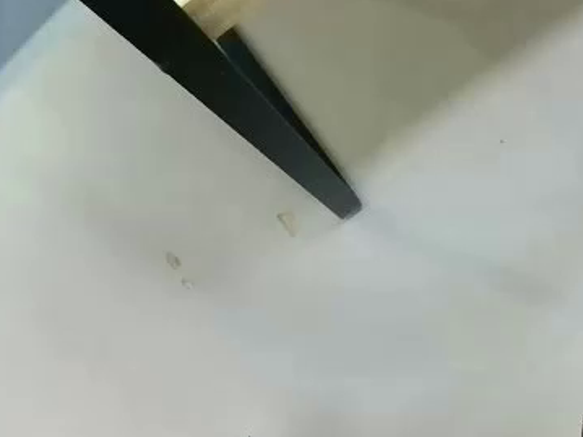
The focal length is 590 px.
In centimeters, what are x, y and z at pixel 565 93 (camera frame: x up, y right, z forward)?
(5.7, 11.8, 23.4)

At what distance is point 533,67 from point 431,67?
0.046 metres

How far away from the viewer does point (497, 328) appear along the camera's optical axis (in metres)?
0.224

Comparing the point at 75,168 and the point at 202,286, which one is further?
the point at 75,168

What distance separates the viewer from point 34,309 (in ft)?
0.988

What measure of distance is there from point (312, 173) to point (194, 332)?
115 millimetres

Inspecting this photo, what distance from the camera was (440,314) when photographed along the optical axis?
232 millimetres

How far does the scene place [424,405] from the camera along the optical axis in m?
0.227

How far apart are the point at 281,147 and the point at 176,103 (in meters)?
0.148

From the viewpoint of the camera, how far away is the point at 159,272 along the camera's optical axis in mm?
278

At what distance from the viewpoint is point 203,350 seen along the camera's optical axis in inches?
10.35

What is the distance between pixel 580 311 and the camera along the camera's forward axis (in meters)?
0.214

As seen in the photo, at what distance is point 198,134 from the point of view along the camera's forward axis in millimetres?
287

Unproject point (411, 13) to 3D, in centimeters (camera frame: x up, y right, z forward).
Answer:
(9.8, 5.5, 26.5)

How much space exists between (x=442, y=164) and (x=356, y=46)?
0.072 metres

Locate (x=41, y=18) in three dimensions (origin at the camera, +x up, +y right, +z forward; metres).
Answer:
(0.601, -0.761, 1.601)

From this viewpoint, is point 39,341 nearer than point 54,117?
Yes

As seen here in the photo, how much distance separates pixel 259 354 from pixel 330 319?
0.036 metres

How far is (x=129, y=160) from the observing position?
29.8 centimetres

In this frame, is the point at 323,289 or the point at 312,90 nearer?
the point at 323,289

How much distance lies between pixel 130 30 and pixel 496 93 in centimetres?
18.8

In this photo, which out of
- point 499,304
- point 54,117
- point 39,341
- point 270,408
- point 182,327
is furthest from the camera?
point 54,117

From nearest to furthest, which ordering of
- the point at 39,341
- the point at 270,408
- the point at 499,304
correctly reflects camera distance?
the point at 499,304 < the point at 270,408 < the point at 39,341
